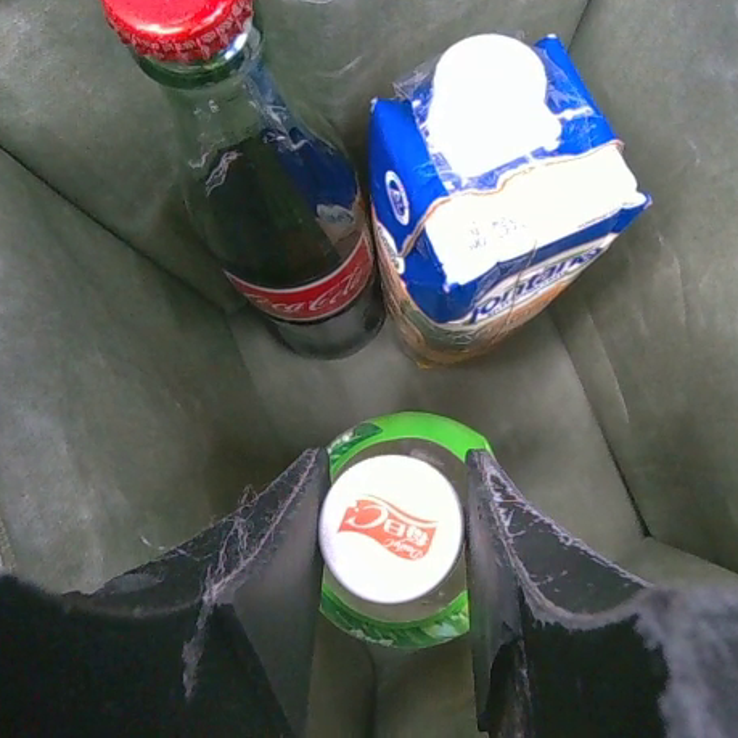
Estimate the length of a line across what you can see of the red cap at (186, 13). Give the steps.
Actual size: about 2.6 cm
Endpoints: (106, 13), (251, 13)
Size in the image = 251 - 106 = 145 px
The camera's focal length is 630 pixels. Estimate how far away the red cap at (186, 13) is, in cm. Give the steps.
Depth = focal length * actual size / size in the image = 630 * 2.6 / 145 = 11.3 cm
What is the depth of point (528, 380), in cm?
39.1
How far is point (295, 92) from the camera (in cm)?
19.1
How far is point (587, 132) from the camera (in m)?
0.169
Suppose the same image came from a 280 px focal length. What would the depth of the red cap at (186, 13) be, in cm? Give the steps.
Depth = focal length * actual size / size in the image = 280 * 2.6 / 145 = 5.0 cm
